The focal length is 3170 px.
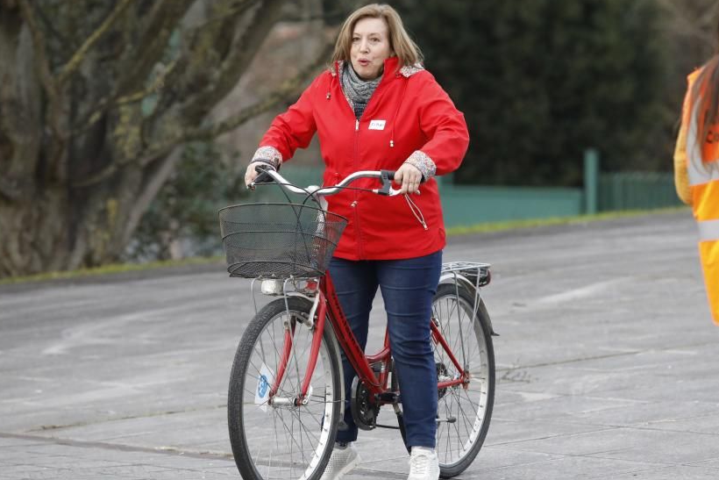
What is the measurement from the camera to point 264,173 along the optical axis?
1184 centimetres

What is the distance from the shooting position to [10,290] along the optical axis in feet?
93.1

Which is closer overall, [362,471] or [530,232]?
[362,471]

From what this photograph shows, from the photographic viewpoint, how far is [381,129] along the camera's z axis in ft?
39.2

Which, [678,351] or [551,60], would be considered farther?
[551,60]

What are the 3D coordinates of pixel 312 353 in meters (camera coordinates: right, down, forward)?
(-0.17, 0.42, 11.71)

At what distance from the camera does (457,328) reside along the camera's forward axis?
1319cm

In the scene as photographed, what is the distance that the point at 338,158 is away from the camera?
12.0 m

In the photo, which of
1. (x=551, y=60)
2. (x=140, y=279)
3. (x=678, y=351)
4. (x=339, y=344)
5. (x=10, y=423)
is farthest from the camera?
(x=551, y=60)

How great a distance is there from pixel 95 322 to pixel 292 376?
12201mm

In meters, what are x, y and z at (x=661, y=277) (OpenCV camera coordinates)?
(2.56, 0.32, 26.82)

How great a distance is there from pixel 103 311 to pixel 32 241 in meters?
9.15

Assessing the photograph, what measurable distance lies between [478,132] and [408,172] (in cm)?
4449

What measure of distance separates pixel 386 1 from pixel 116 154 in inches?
775

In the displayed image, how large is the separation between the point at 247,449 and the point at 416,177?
44.4 inches

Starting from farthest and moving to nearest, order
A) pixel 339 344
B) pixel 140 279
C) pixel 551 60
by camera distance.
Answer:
pixel 551 60, pixel 140 279, pixel 339 344

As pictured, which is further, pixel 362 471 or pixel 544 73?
pixel 544 73

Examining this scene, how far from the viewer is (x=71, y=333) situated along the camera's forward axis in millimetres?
22752

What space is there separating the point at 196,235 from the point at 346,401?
27.6m

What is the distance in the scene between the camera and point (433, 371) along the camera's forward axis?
487 inches

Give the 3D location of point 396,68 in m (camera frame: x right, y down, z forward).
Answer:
(0.14, -0.66, 12.16)

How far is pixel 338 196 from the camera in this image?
474 inches

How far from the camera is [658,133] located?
6208 cm
